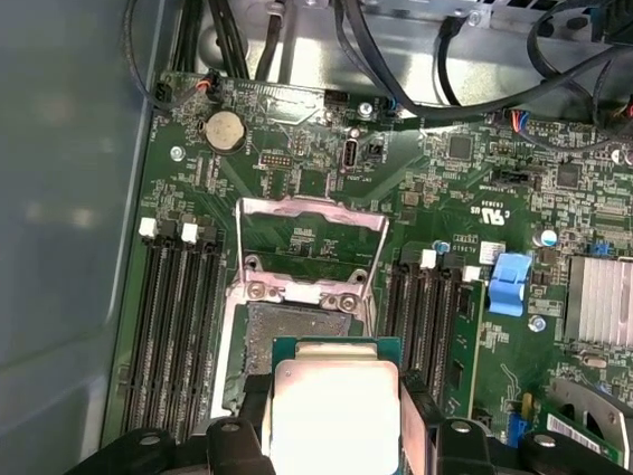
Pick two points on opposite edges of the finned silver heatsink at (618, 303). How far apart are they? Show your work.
True size ~ 4.2 cm
Edges: (615, 345), (622, 261)
Size in the image = sqrt((622 - 615)**2 + (345 - 261)**2) = 84 px
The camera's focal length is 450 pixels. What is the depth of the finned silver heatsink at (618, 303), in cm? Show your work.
Depth = focal length * true size / size in the image = 450 * 4.2 / 84 = 22.5 cm
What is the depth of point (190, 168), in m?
0.231
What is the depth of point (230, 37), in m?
0.247
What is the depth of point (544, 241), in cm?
22.0
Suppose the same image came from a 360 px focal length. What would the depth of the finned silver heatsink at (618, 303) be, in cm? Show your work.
Depth = focal length * true size / size in the image = 360 * 4.2 / 84 = 18.0 cm
